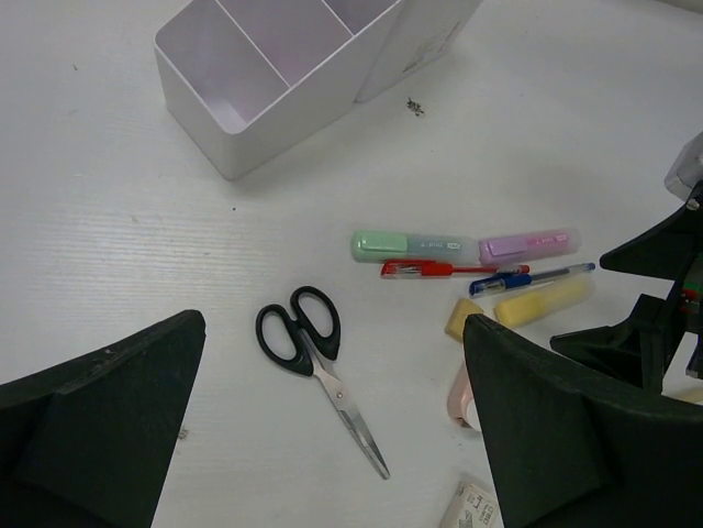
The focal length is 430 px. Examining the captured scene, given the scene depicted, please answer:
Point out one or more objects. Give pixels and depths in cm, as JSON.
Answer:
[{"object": "green highlighter", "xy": [402, 244], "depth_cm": 36.1}, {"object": "lilac highlighter", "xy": [527, 244], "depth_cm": 40.0}, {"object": "scissors", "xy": [319, 369], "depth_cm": 32.5}, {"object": "organizer", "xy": [236, 143], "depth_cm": 29.7}, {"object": "red pen", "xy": [439, 268], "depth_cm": 37.4}]

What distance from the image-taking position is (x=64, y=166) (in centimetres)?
32.0

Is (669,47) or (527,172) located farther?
(669,47)

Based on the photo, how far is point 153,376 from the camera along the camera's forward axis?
0.368ft

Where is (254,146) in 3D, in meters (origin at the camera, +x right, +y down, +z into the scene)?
(-0.070, -0.092, 0.320)

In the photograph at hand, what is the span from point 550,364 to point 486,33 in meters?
0.502

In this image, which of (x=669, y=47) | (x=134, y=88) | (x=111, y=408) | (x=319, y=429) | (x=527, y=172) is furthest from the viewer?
(x=669, y=47)

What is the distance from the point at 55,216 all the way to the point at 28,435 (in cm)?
29.5

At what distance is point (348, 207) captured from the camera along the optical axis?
37.6 cm

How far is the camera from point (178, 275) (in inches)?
12.60

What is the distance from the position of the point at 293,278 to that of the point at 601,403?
0.939 ft

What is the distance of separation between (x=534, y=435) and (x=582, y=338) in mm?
241

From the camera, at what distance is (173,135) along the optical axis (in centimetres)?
35.0

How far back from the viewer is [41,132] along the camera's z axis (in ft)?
1.056

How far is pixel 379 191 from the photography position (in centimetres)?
38.9

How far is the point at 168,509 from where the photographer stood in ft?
0.911

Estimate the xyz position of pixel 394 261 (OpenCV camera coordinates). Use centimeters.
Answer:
(4.0, -0.8, 36.5)

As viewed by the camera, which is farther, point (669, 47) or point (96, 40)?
point (669, 47)
